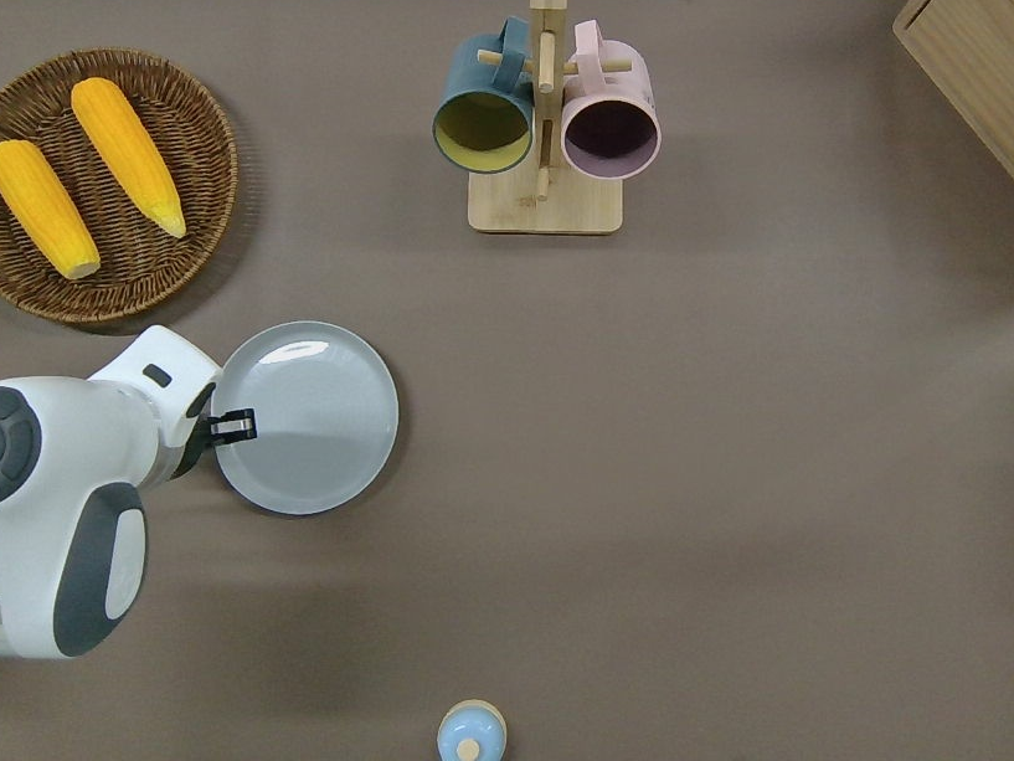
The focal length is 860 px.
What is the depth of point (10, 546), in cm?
50.0
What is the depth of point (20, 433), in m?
0.493
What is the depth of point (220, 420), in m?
0.749
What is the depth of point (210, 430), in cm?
72.6
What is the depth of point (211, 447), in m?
0.771
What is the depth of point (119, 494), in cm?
55.8
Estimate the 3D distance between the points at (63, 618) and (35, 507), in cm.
7.3
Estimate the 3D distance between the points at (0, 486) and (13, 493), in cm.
0.8
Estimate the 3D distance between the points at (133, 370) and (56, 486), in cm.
14.4
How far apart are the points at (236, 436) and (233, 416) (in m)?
0.018
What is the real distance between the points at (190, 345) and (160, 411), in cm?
5.4
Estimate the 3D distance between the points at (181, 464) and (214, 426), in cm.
5.2
